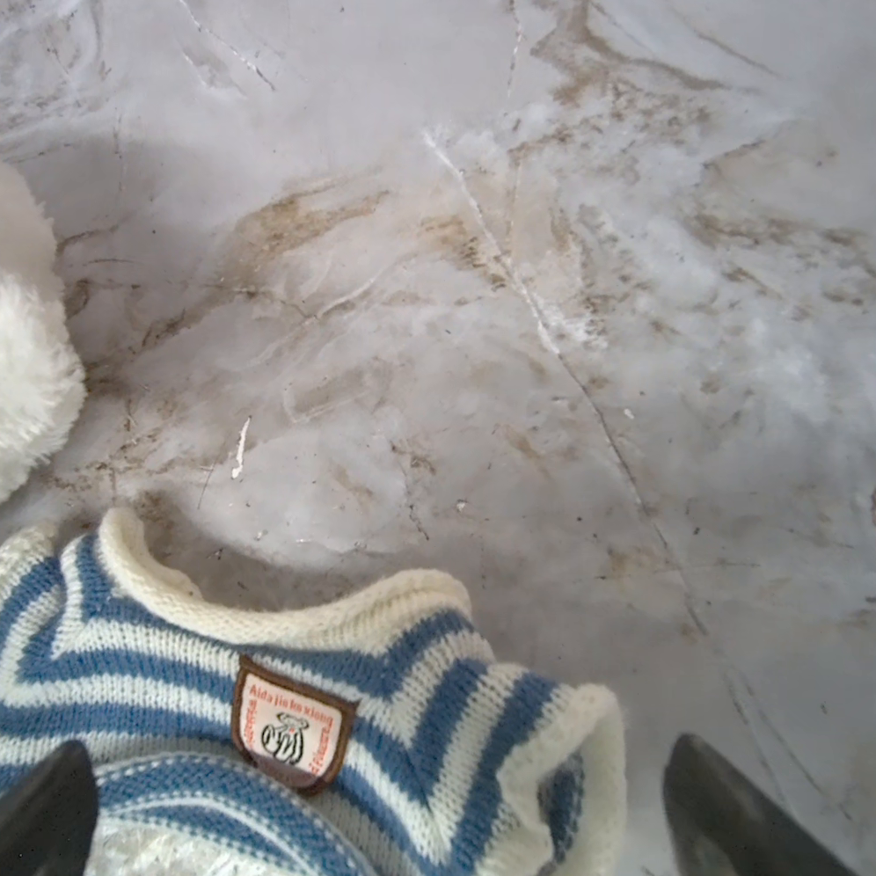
> How far from the tips of my gripper is the small brown-edged badge? No need to be exact.
approximately 3 inches
